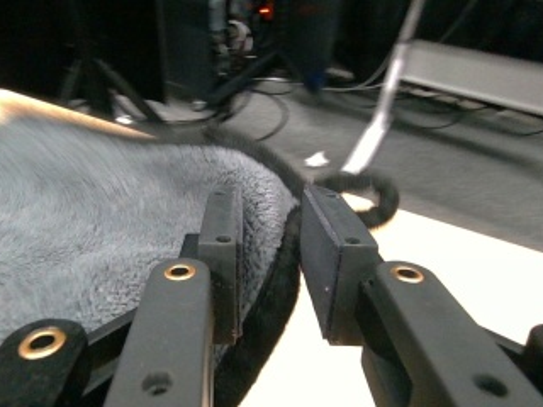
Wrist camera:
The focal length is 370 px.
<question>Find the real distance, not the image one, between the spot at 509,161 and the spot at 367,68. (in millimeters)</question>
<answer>734 millimeters</answer>
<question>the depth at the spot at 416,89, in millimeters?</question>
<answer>1801 millimeters</answer>
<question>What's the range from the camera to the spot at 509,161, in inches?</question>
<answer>58.7 inches</answer>
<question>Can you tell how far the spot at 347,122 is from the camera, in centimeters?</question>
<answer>163.3 centimeters</answer>
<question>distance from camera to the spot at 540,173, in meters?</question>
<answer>1.442 meters</answer>
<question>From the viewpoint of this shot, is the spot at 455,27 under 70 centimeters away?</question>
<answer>no</answer>
